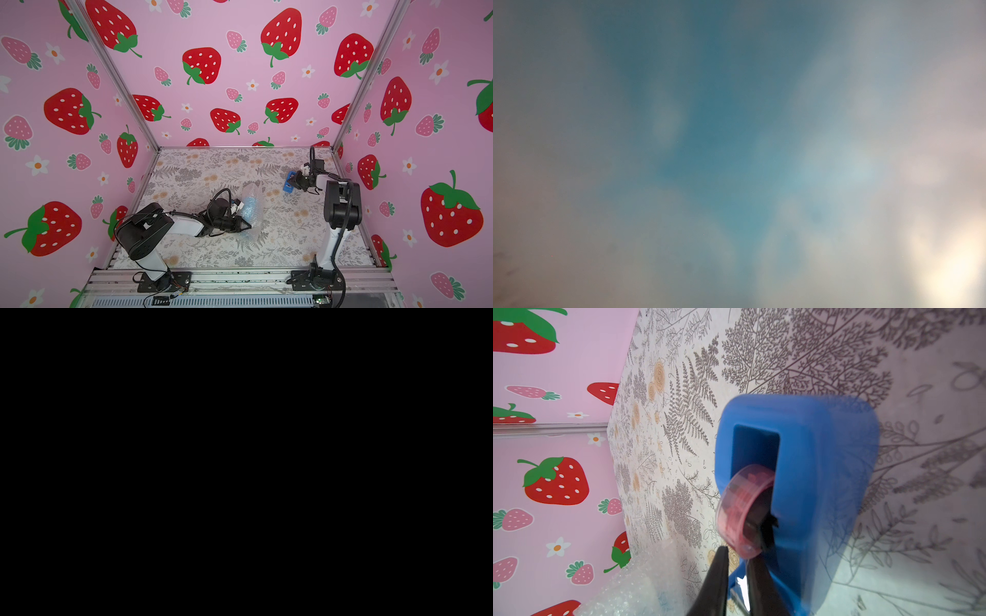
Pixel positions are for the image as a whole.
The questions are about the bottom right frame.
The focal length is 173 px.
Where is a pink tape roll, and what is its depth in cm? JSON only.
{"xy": [741, 511], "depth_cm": 6.5}
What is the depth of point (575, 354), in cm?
37.5
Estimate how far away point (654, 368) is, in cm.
25.5
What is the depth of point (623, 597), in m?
0.18
